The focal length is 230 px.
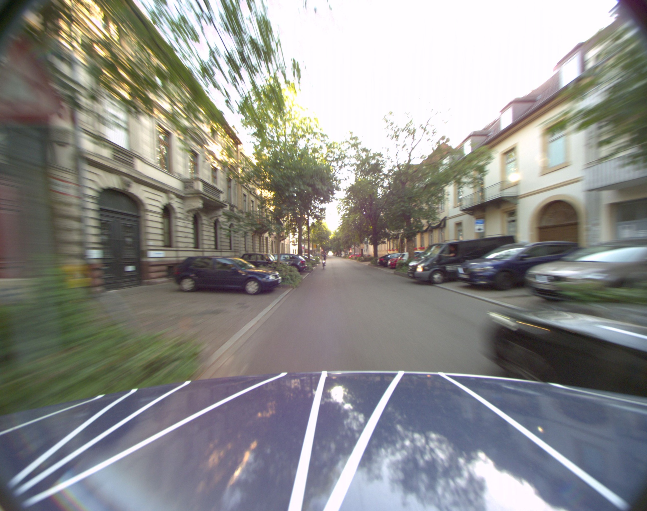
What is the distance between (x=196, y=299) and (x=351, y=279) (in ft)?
30.7

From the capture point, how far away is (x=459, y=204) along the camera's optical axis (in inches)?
811

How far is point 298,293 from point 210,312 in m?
3.94

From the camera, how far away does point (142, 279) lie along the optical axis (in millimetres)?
10276

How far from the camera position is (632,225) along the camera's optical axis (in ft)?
28.8

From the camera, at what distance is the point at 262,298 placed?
28.6 ft

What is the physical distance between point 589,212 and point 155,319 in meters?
16.8

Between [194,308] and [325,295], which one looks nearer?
[194,308]

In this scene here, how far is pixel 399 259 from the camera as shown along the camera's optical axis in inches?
736

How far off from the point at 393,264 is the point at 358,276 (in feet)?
18.1

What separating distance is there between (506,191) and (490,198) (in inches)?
59.8

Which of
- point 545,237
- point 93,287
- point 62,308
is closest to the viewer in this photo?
point 62,308

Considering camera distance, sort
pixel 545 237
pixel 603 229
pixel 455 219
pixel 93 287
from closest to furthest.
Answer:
pixel 93 287 < pixel 603 229 < pixel 545 237 < pixel 455 219

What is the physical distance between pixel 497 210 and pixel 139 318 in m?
19.5

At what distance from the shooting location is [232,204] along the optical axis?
19.9 m

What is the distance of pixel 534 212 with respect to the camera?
1262 cm

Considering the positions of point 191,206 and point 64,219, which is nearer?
point 64,219

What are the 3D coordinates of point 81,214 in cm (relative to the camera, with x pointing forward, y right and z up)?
(752, -806, 142)

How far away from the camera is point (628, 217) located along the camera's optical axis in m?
9.52

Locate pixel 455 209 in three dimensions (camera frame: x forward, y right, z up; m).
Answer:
(20.59, 11.83, 4.40)

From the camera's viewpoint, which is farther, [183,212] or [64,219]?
[183,212]

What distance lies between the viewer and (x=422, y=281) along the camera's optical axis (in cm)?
1055

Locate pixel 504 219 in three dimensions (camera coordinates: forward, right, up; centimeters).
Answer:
(1490, 1180, 255)
